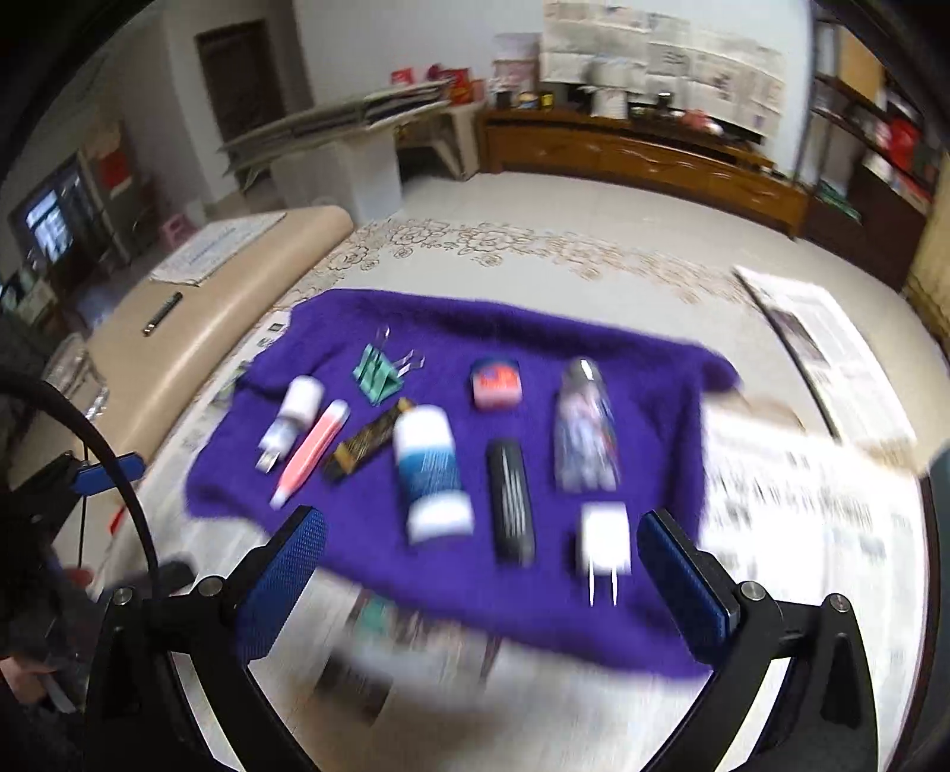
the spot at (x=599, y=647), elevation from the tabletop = 37 millimeters.
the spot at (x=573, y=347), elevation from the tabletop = 21 millimeters.
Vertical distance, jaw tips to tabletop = 90 millimeters.
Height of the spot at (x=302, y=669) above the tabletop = 0 millimeters.
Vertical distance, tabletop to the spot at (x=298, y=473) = 15 millimeters.
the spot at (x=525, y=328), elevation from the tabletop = 27 millimeters.
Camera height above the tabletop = 215 millimeters.
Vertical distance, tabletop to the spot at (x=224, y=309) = 37 millimeters.
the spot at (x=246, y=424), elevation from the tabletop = 24 millimeters.
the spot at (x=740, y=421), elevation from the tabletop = 0 millimeters.
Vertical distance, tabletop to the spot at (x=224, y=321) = 30 millimeters.
